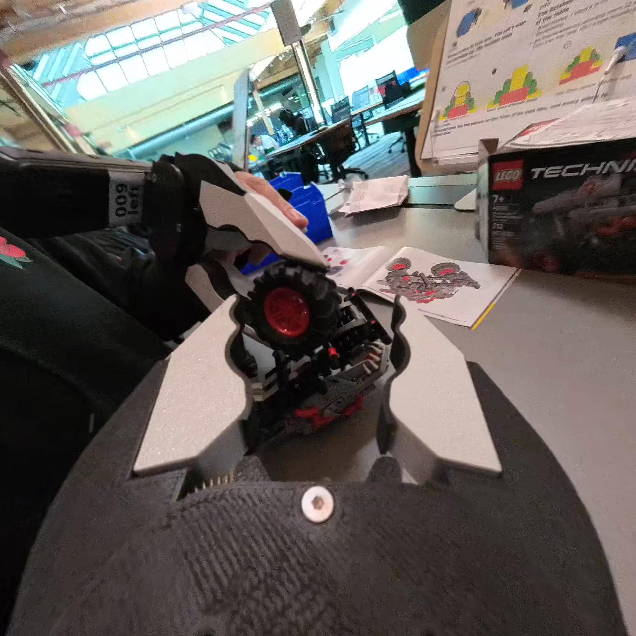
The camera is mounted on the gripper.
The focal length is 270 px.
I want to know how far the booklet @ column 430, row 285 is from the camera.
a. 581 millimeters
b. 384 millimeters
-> b. 384 millimeters
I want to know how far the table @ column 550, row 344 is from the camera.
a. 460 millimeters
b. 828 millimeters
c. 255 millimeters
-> c. 255 millimeters
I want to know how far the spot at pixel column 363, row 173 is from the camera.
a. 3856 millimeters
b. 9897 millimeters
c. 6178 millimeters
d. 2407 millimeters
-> a. 3856 millimeters
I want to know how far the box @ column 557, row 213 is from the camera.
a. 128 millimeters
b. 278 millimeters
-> b. 278 millimeters
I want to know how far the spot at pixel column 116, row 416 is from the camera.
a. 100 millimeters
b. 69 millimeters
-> b. 69 millimeters
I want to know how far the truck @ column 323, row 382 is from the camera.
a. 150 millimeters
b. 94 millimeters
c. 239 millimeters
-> c. 239 millimeters
